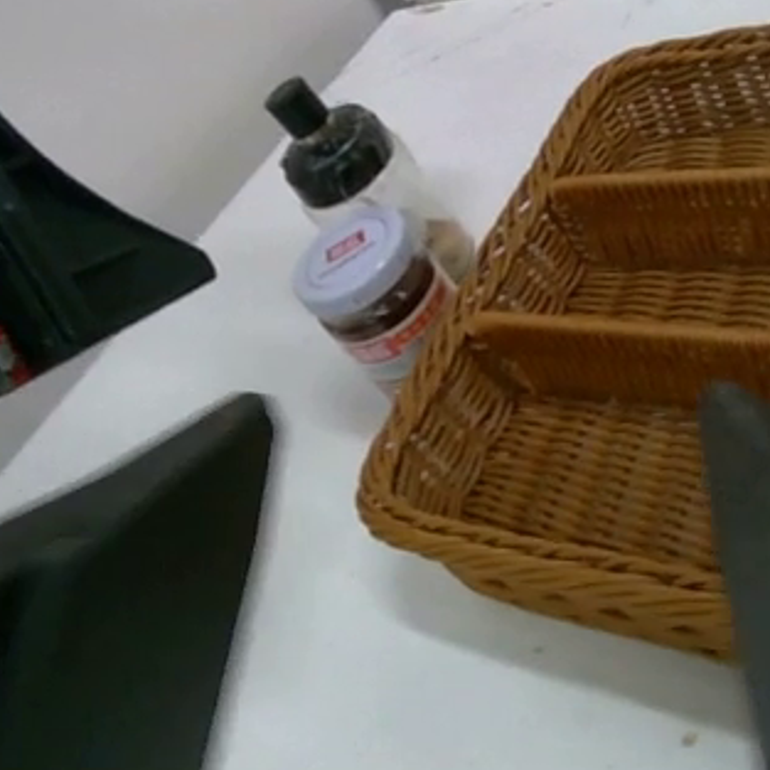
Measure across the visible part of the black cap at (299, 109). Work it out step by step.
Real size ≈ 2.9 cm
Edges: (277, 86), (317, 129)
Size in the image = √((317 − 277)² + (129 − 86)²) = 59 px
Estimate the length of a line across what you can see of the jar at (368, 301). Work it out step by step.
Real size ≈ 5.6 cm
Edges: (333, 334), (425, 251)
Size in the image = √((425 − 333)² + (334 − 251)²) = 124 px
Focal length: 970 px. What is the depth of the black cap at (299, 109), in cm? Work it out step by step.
Depth = focal length × real size ÷ size in the image = 970 × 2.9 ÷ 59 = 47.7 cm
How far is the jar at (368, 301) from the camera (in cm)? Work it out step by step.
Depth = focal length × real size ÷ size in the image = 970 × 5.6 ÷ 124 = 43.8 cm
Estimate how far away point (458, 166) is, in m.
0.643
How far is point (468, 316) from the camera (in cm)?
42.5
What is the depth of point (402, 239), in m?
0.436
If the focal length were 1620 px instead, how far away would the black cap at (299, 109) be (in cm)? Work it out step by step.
Depth = focal length × real size ÷ size in the image = 1620 × 2.9 ÷ 59 = 79.6 cm
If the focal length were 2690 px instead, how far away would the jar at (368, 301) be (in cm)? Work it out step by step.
Depth = focal length × real size ÷ size in the image = 2690 × 5.6 ÷ 124 = 121.5 cm
